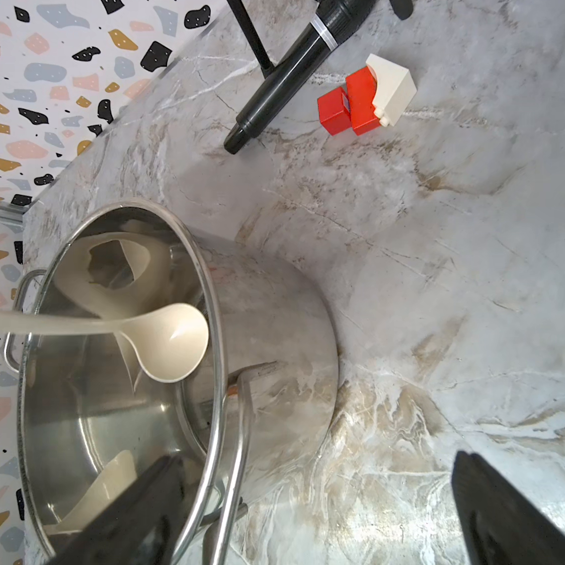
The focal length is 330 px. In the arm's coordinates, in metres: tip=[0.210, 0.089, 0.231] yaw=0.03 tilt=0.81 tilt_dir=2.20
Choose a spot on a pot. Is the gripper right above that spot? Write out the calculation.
Pot: at (280, 315)
Spot straight below the gripper: (455, 388)
Gap right in the picture ≈ -0.107 m
Gap up in the picture ≈ 0.054 m
Picture right, in the arm's axes = (cos(yaw), sin(yaw)) = (cos(0.03), sin(0.03)) = (1.000, 0.030)
Picture up, in the arm's axes = (-sin(yaw), cos(yaw)) = (-0.030, 1.000)
Move = gap right × picture right + gap up × picture up = -0.107 × (1.000, 0.030) + 0.054 × (-0.030, 1.000) = (-0.109, 0.051) m
Goal = tip + move = (0.210, 0.089) + (-0.109, 0.051) = (0.101, 0.140) m
Length of the move = √((-0.109)² + 0.051²) = 0.120 m
Lined up (within 0.02 m)? 0.120 ≥ 0.02, so no
